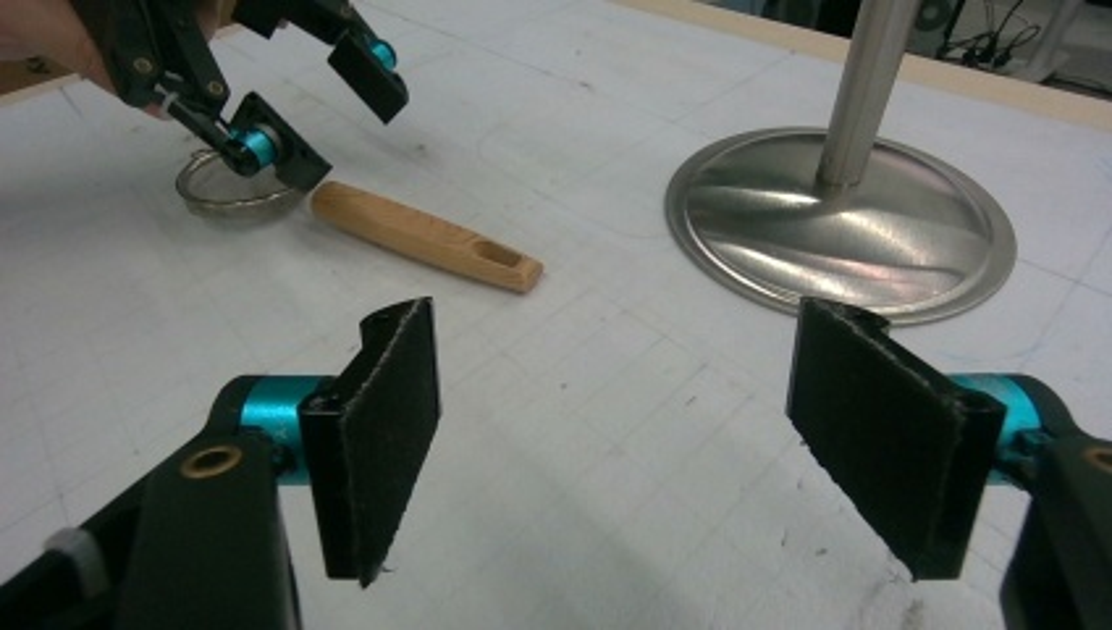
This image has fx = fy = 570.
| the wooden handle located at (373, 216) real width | 2.1 centimetres |
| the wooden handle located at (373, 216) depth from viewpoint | 25.7 centimetres |
